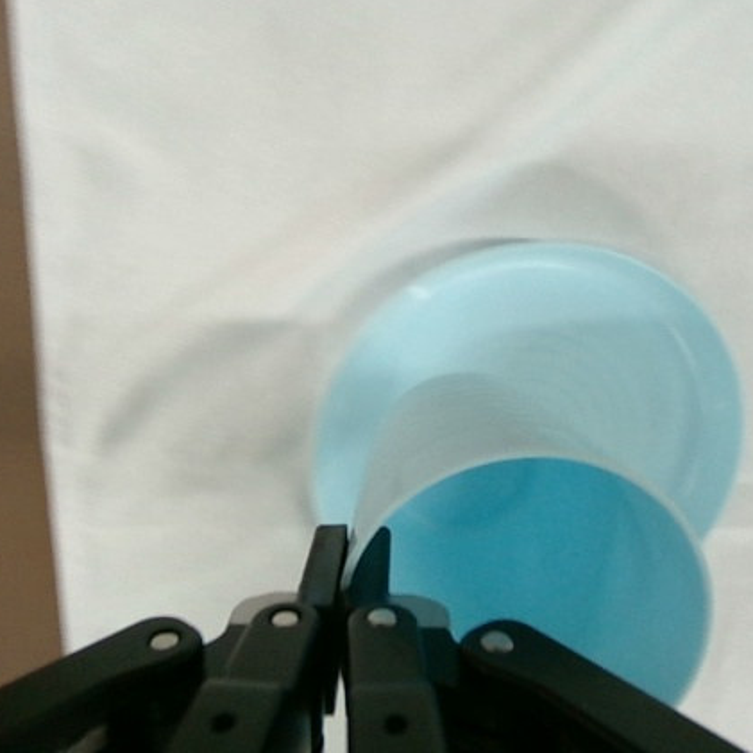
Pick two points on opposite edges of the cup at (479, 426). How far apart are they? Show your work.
Real size ≈ 18.6 cm
Edges: (332, 380), (722, 502)
Apparent size = √((722 - 332)² + (502 - 380)²) = 409 px
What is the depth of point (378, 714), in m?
0.09
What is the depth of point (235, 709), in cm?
8.8
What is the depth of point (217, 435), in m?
0.29
